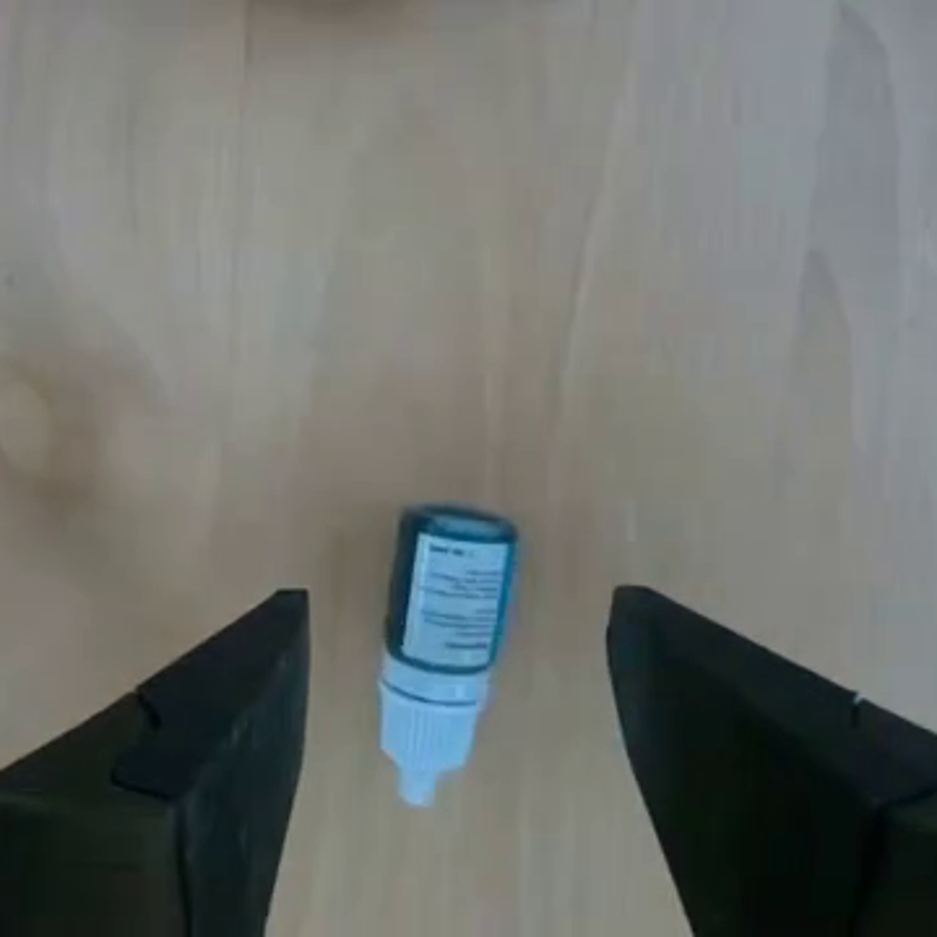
Input: How long is it, the small bottle at column 459, row 542?
a. 10.6 centimetres b. 2.6 centimetres c. 5.2 centimetres d. 1.3 centimetres
Output: c
Input: Can you estimate how wide the small bottle at column 459, row 542 actually is?
a. 1.7 centimetres b. 2.9 centimetres
Output: a
